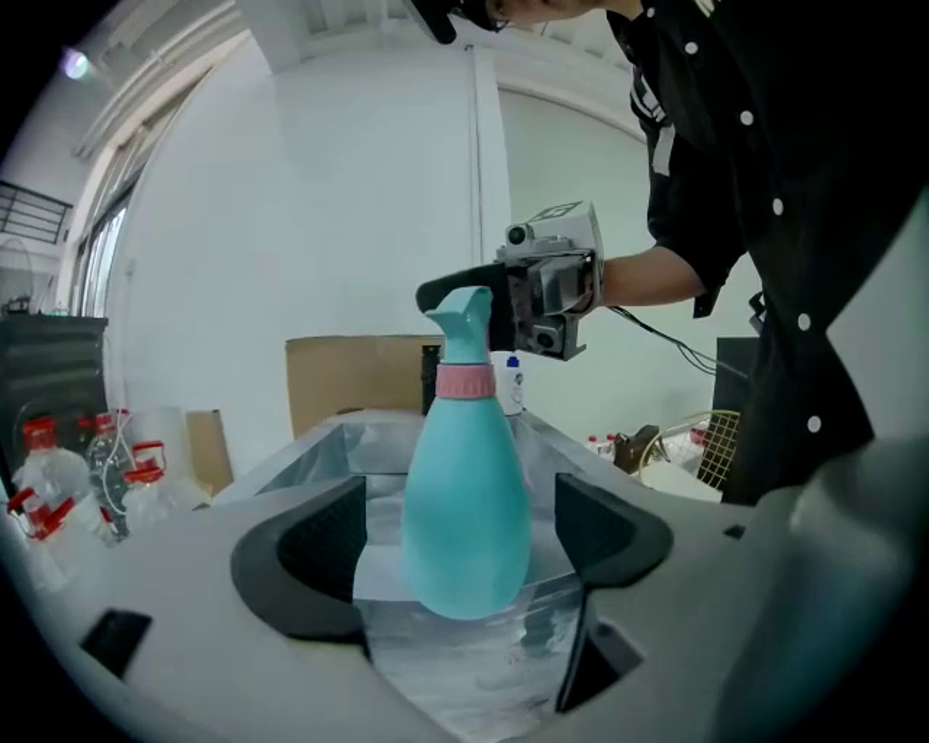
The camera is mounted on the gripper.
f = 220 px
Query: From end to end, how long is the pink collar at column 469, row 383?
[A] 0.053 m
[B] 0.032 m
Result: [B] 0.032 m
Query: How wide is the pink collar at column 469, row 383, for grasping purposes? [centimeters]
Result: 1.9 cm.
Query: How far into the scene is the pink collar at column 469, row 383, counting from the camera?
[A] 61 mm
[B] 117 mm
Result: [B] 117 mm
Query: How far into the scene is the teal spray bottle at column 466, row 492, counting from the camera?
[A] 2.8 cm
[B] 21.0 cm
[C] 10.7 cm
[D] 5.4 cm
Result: [C] 10.7 cm
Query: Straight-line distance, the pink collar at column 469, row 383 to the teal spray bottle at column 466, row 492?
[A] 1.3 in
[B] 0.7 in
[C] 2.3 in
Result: [C] 2.3 in
